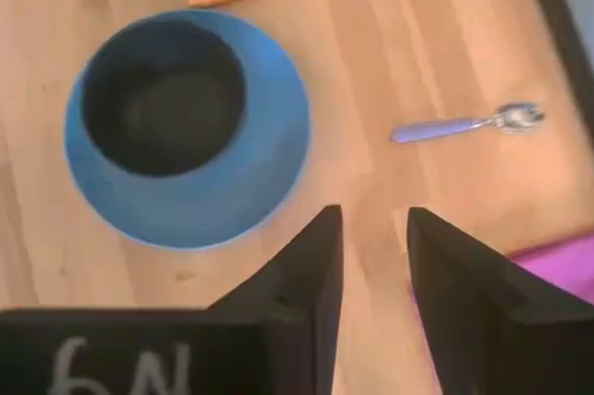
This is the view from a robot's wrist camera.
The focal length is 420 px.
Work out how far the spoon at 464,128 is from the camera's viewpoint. Close to 45.8 centimeters.
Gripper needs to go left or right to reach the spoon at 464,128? Right, that's it.
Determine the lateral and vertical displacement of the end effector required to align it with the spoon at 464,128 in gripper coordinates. Shift 13.9 centimeters to the right and 6.7 centimeters down.
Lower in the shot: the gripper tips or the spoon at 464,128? In the shot, the gripper tips appear lower than the spoon at 464,128.
